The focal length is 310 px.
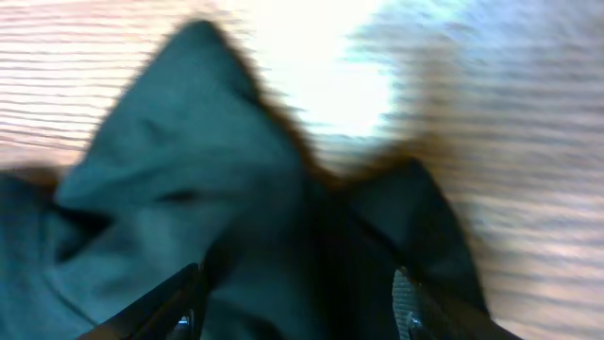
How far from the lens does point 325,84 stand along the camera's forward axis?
11.6 centimetres

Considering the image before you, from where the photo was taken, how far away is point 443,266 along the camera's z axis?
0.350ft

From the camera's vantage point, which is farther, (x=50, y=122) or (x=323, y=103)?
(x=50, y=122)

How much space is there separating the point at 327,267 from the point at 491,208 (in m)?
0.064

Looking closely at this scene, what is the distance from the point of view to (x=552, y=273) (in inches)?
4.36

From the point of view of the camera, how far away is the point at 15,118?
0.565 ft

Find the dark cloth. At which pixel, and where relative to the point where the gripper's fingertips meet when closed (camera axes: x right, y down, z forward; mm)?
(189,189), offset (-48, -26, 38)

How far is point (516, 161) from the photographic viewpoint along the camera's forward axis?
0.341 feet

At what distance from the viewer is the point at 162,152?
0.137 meters

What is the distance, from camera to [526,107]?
3.88 inches

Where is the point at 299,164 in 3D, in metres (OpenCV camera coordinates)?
(0.000, -0.002, 0.123)

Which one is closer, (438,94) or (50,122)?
(438,94)

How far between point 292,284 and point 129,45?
124mm

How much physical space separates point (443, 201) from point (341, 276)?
1.84 inches

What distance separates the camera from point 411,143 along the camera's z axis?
0.112 metres

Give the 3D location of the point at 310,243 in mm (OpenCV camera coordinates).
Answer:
(5, 29, 119)

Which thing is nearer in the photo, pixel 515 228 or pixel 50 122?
pixel 515 228
